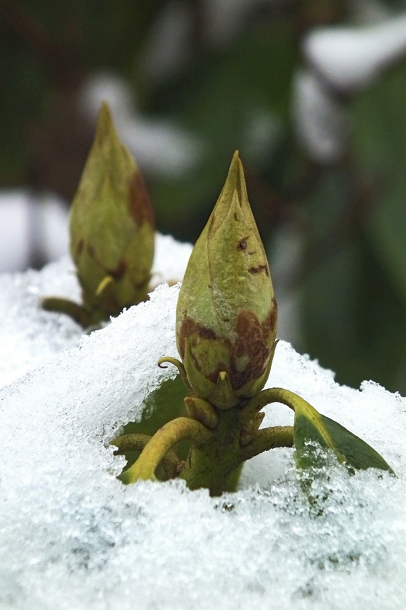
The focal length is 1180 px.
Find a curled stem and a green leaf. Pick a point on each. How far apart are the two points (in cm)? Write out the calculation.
Curled stem: pixel (165, 445), depth: about 16.7 cm
Green leaf: pixel (331, 440), depth: about 17.4 cm
Gap across the image: about 2.4 cm
Depth gap = 17.4 - 16.7 = 0.7 cm
Total distance = sqrt(gap across the image^2 + depth gap^2) = sqrt(2.4^2 + 0.7^2) = 2.5 cm
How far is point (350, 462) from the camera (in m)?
0.17
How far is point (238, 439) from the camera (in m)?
0.18
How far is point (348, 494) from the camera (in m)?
0.17
